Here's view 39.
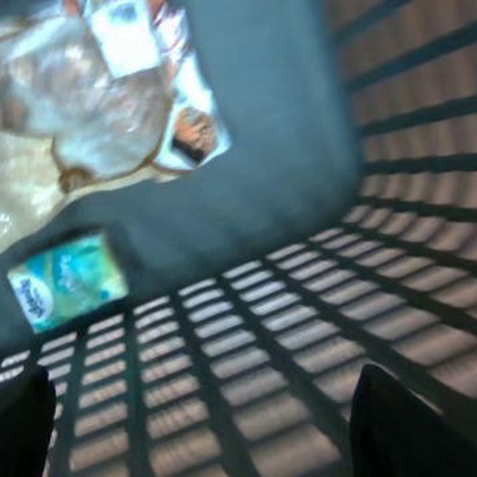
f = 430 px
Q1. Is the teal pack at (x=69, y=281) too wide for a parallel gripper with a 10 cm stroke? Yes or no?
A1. no

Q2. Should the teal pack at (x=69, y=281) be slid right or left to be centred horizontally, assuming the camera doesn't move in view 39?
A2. right

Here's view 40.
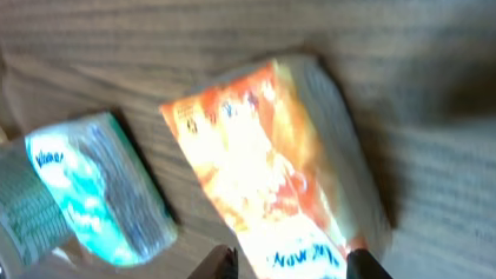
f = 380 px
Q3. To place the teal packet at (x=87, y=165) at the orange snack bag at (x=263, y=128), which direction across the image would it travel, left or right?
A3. right

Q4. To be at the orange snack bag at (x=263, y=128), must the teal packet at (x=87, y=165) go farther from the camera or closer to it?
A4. closer

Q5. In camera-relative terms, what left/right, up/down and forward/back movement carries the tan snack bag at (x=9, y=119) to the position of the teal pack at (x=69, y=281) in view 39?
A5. right 3.0 cm / down 10.7 cm / forward 3.2 cm

